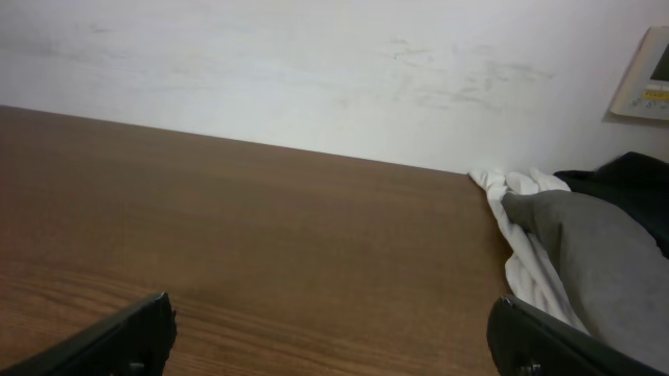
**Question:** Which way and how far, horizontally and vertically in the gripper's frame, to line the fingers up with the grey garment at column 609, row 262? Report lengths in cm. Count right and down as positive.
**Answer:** [24.7, 11.5]

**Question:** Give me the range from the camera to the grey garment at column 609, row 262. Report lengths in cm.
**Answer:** 29.9

